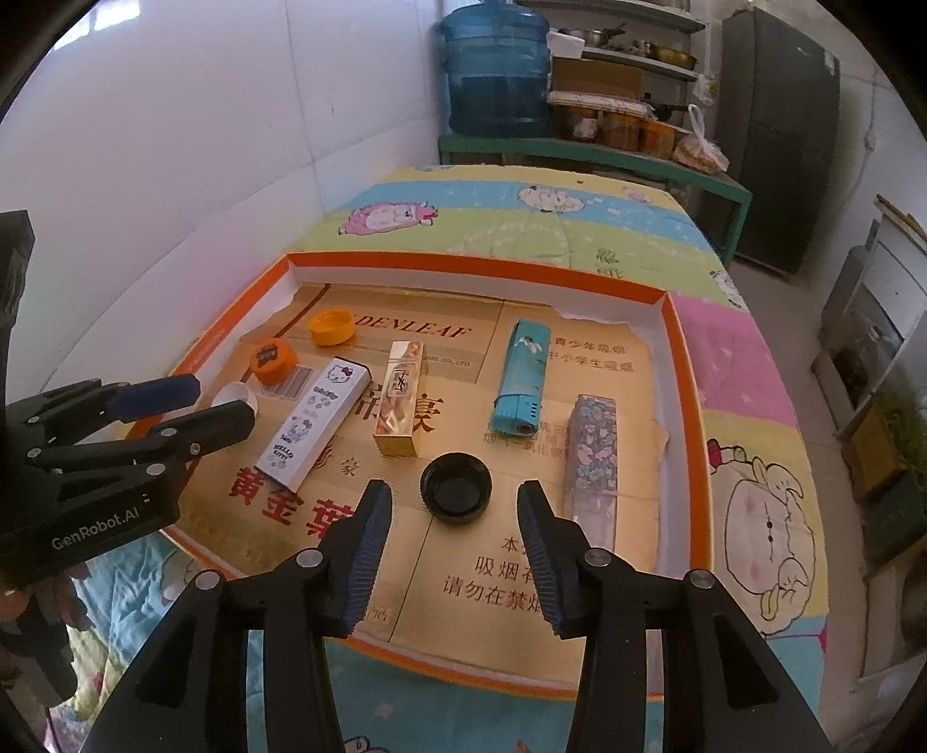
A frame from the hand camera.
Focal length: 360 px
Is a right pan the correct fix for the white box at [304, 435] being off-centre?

No

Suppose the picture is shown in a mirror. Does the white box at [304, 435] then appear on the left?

No

